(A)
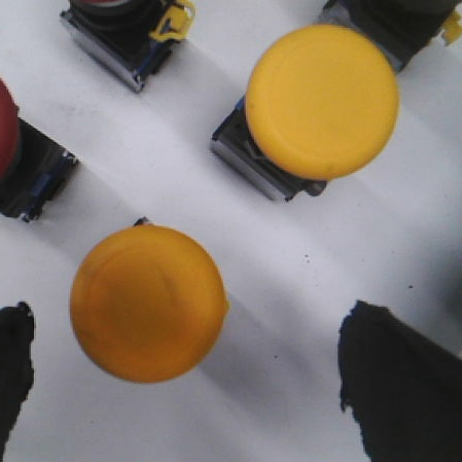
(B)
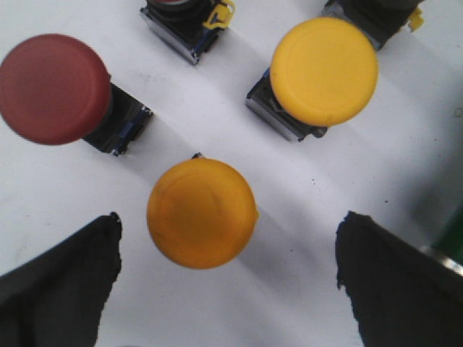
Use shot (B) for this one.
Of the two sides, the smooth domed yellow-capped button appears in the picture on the right.
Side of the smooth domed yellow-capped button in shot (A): right.
